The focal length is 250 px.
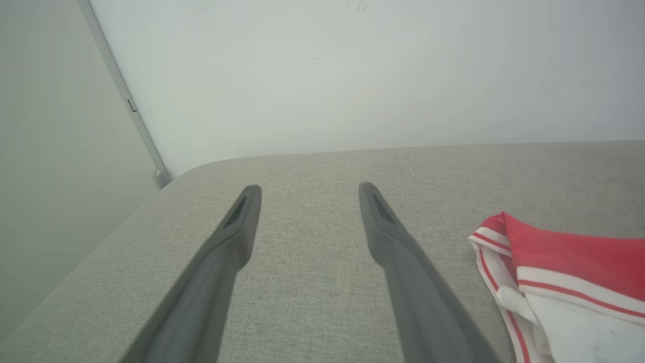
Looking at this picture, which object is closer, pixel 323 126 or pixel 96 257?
pixel 96 257

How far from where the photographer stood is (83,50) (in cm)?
56.8

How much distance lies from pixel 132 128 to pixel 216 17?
41.3cm

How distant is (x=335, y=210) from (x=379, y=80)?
1.334 feet

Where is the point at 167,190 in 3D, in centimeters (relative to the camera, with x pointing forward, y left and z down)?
(45.1, 28.9, 3.5)

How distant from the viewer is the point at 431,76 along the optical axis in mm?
576

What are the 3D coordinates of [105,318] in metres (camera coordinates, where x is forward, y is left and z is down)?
(0.225, 0.212, 0.143)

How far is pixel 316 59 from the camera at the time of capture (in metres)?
0.59

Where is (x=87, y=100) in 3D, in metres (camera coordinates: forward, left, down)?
(0.582, 0.584, -0.178)

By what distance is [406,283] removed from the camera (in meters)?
0.07

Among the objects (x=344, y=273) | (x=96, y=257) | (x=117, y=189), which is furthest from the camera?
(x=117, y=189)

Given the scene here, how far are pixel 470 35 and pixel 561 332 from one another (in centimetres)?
57.7

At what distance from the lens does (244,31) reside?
22.88 inches

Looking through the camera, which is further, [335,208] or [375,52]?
[375,52]

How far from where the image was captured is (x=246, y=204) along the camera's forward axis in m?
0.09

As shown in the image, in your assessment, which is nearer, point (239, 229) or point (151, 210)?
point (239, 229)

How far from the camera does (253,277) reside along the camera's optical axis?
243 mm

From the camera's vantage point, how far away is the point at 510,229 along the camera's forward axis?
193 mm

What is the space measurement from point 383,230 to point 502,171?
36.5 cm

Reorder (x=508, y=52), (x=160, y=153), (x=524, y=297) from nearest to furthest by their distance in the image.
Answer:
(x=524, y=297) < (x=508, y=52) < (x=160, y=153)

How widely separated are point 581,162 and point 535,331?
317mm

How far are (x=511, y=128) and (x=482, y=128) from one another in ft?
0.23

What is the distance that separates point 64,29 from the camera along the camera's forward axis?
52.4 centimetres
